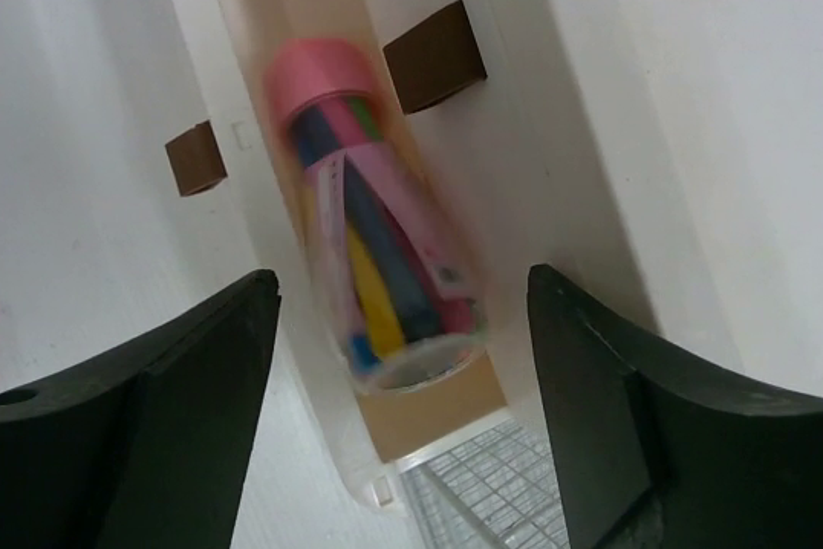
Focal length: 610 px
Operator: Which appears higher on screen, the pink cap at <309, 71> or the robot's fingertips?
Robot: The pink cap at <309, 71>.
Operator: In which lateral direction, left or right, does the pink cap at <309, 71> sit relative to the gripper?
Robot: Left.
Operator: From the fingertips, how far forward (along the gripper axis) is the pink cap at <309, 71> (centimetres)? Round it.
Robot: About 8 centimetres.
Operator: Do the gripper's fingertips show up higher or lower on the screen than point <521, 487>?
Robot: Higher.
